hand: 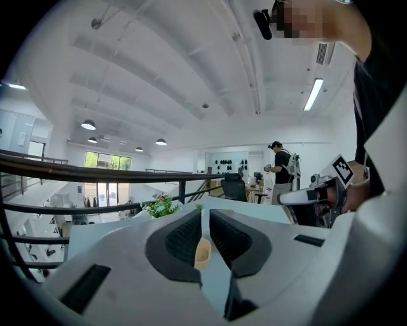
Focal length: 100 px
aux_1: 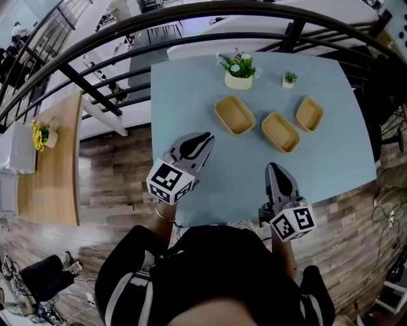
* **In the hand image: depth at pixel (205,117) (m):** 4.44
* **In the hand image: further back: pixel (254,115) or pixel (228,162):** pixel (228,162)
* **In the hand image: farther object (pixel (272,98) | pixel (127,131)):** pixel (127,131)
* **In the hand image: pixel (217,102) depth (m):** 3.04
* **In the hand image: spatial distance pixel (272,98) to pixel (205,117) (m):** 2.97
